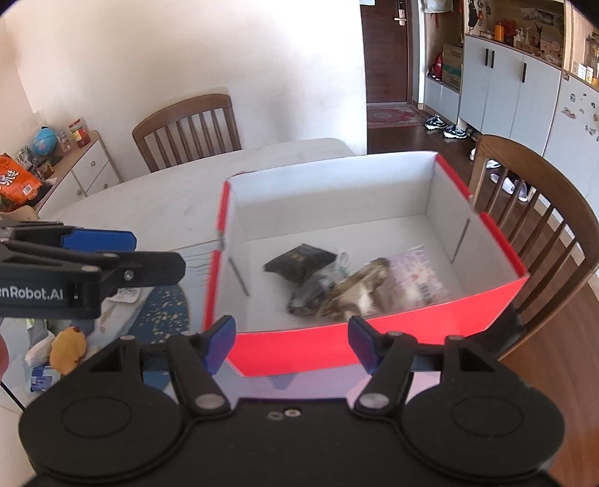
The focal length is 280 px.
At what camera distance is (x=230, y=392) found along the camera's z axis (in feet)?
0.864

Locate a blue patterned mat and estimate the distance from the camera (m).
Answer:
(165,311), 0.343 m

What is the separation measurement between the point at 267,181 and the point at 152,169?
1018 mm

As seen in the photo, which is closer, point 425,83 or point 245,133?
point 245,133

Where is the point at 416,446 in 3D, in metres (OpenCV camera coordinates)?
(0.023, 0.035, 0.039)

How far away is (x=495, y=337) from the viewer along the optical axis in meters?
0.537

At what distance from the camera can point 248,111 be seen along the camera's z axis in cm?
111.8

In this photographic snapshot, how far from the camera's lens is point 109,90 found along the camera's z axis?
88.9cm

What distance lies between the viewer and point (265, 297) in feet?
1.098

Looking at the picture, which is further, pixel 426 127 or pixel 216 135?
pixel 426 127

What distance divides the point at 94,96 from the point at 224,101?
0.652 metres

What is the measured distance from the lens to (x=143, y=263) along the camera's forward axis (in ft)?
0.400

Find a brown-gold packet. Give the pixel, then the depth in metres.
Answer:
(359, 290), 0.258 metres

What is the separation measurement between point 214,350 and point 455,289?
30.4cm

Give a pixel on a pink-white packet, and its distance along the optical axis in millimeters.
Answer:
(416, 279), 273 millimeters

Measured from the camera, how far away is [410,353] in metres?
0.081

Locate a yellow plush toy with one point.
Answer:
(69, 348)

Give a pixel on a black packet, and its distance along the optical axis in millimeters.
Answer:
(300, 260), 312 millimeters

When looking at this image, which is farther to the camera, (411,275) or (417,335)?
(411,275)

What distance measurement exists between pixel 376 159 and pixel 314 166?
79 millimetres

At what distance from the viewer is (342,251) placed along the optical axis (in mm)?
362

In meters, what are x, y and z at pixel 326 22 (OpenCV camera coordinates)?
(0.137, -0.958, 0.840)
